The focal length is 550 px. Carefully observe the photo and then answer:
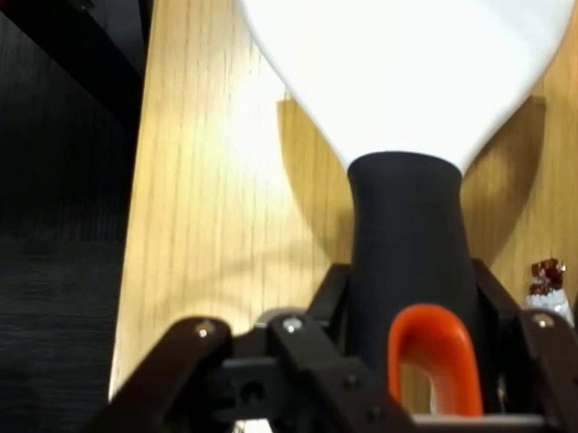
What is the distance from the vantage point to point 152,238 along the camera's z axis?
1.033 ft

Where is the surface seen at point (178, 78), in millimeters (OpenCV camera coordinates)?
(-64, -81, 329)

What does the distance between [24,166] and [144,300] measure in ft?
3.21

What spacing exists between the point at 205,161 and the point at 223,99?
0.126 ft

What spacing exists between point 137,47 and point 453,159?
1079 mm

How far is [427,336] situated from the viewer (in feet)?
0.44

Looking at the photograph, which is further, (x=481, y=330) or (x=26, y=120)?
(x=26, y=120)

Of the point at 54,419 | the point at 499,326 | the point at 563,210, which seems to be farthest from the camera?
the point at 54,419

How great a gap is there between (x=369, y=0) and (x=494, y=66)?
0.05m

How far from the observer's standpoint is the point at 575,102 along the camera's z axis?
1.012ft

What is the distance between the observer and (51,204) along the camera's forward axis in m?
1.13

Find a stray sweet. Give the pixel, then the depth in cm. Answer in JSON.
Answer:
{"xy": [548, 289], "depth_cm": 28.4}

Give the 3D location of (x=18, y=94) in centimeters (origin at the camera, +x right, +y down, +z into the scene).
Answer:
(-56.9, -25.7, 118.8)

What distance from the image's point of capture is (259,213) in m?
0.31

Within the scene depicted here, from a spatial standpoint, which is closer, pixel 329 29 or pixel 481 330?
pixel 481 330

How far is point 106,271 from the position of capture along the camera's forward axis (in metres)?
1.09

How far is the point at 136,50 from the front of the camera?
113.7 cm

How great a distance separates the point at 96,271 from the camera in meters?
1.09
